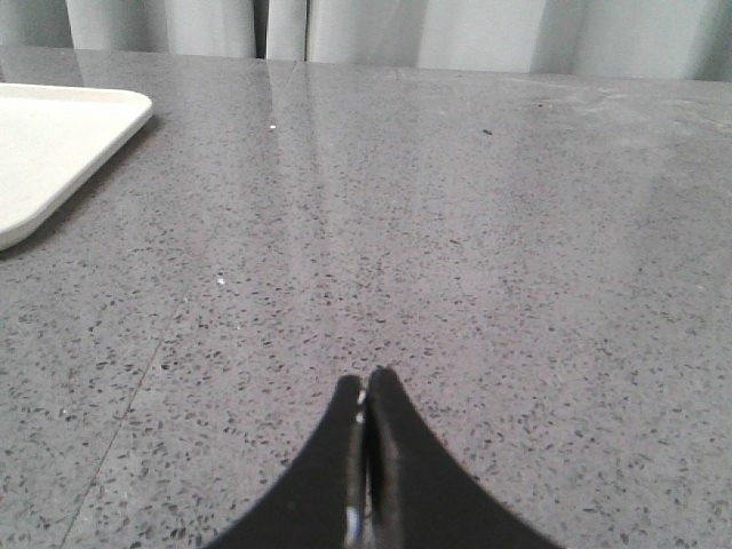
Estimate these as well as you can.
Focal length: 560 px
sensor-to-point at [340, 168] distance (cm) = 36.2
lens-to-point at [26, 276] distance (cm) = 24.5
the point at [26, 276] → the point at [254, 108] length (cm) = 25.4
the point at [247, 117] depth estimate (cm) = 43.6
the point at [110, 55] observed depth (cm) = 57.0
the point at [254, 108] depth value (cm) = 45.5
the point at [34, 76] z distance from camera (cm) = 49.7
